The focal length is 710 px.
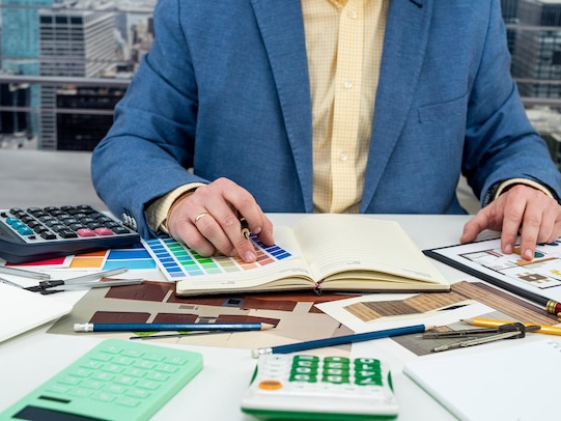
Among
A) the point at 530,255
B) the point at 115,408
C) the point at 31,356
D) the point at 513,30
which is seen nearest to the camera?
the point at 115,408

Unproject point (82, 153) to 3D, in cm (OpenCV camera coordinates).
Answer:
(-80, -23, 290)

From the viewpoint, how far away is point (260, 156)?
1291 mm

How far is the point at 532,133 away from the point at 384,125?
1.00ft

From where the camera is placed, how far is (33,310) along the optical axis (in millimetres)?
721

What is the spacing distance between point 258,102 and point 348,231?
40 cm

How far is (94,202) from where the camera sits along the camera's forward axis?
2955 millimetres

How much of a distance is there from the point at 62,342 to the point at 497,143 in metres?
0.96

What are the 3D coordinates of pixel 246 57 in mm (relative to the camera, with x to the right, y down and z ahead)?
(-61, -274, 1279)

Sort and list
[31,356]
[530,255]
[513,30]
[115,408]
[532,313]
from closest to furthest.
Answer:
[115,408]
[31,356]
[532,313]
[530,255]
[513,30]

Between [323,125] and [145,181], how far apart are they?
1.24ft

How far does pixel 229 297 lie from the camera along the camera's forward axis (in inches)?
31.5

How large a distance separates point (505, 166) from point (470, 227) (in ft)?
0.80

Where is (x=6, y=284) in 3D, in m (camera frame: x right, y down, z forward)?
(-0.30, 0.08, 0.79)

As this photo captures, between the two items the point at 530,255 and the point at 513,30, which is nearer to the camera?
the point at 530,255

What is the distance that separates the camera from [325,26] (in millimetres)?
1300

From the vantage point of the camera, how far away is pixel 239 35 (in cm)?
128

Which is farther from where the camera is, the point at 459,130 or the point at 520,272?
the point at 459,130

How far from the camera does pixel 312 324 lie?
2.38ft

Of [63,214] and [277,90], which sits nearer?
[63,214]

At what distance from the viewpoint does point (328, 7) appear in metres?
1.30

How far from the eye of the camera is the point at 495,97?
1.37 metres

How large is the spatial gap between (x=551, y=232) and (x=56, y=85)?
2.24 metres
